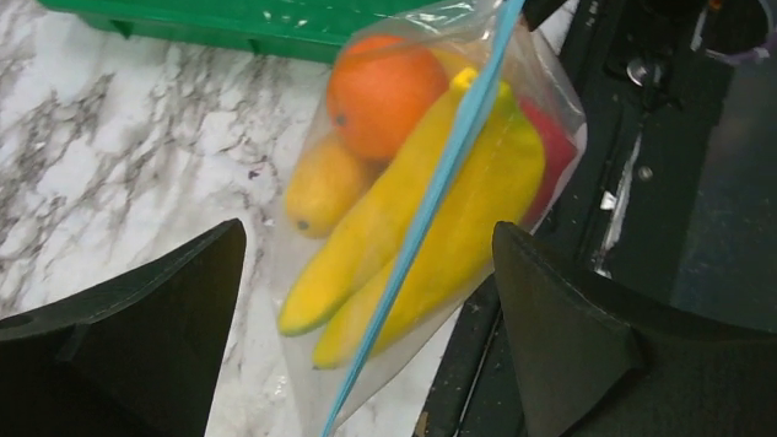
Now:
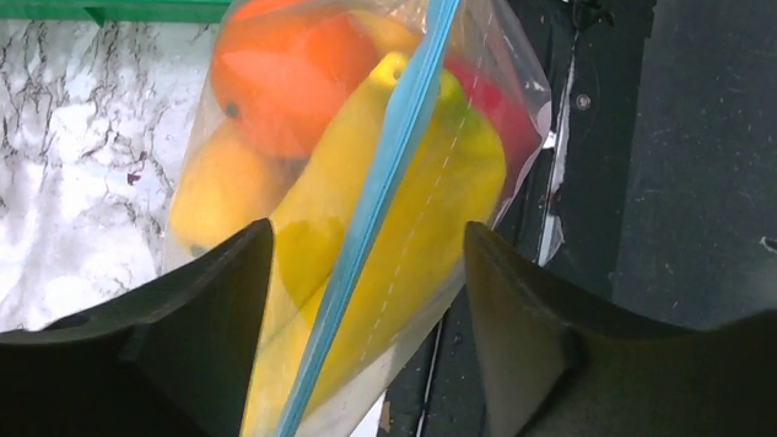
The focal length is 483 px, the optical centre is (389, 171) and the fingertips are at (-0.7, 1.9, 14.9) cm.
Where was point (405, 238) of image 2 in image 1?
[462, 210]
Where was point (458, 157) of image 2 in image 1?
[507, 143]
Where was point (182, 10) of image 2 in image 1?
[317, 50]
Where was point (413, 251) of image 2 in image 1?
[468, 220]
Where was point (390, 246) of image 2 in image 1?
[450, 217]
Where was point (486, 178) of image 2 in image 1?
[527, 165]
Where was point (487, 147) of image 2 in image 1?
[530, 140]
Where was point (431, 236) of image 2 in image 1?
[483, 208]
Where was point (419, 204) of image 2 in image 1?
[474, 181]
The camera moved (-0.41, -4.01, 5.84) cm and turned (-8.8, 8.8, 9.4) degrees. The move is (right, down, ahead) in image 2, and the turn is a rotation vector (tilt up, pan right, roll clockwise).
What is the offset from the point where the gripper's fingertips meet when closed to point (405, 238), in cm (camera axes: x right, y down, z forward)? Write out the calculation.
Same point in image 1: (462, 210)
Lens distortion: small
Without the rotation = (462, 210) rotated by (8.8, -8.8, -9.4) degrees = (387, 130)
Disparity in y = 130 - 238 = -108 px
Pixels from centre = 130 - 171 = -41 px
Depth = (focal length * move down - pixels from centre * move ahead) / disparity = (483 * (-4.01) - (-41) * 5.84) / (-108) = (-1936.83 - (-239.44)) / (-108) = -1697.39 / (-108) = 15.7 cm
Right of the camera = (x - centre x) * depth / focal length = (405 - 389) * 15.7 / 483 = 0.5 cm
Down from the camera = (y - centre y) * depth / focal length = (238 - 171) * 15.7 / 483 = 2.2 cm
From the fingertips = (right, down, depth) - fingertips = (0.5, 2.2, 15.7) - (-0.7, 1.9, 14.9) = (1.2, 0.3, 0.8) cm
Would the fingertips close on that exact spot? yes
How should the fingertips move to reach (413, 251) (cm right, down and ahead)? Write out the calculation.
Same point in image 1: (468, 220)
Lens distortion: small
Without the rotation = (468, 220) rotated by (8.8, -8.8, -9.4) degrees = (394, 138)
Disparity in y = 138 - 251 = -113 px
Pixels from centre = 138 - 171 = -33 px
Depth = (focal length * move down - pixels from centre * move ahead) / disparity = (483 * (-4.01) - (-33) * 5.84) / (-113) = (-1936.83 - (-192.72)) / (-113) = -1744.11 / (-113) = 15.4 cm
Right of the camera = (x - centre x) * depth / focal length = (413 - 389) * 15.4 / 483 = 0.8 cm
Down from the camera = (y - centre y) * depth / focal length = (251 - 171) * 15.4 / 483 = 2.6 cm
From the fingertips = (right, down, depth) - fingertips = (0.8, 2.6, 15.4) - (-0.7, 1.9, 14.9) = (1.5, 0.7, 0.5) cm
Would the fingertips close on that exact spot? yes
